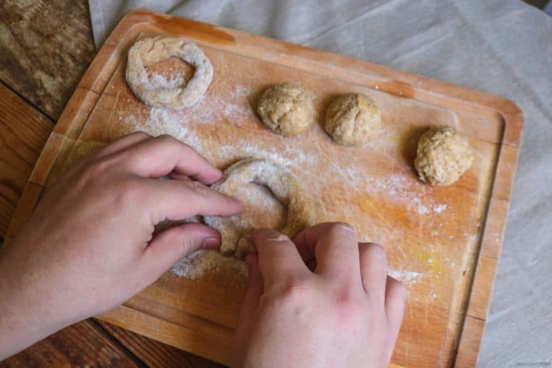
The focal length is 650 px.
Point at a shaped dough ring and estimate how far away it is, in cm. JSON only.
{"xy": [279, 190], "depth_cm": 52.0}
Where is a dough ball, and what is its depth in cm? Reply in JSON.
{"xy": [442, 156], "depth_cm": 49.9}
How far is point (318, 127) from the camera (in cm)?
54.6
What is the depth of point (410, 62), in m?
0.595
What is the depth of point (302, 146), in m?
0.543
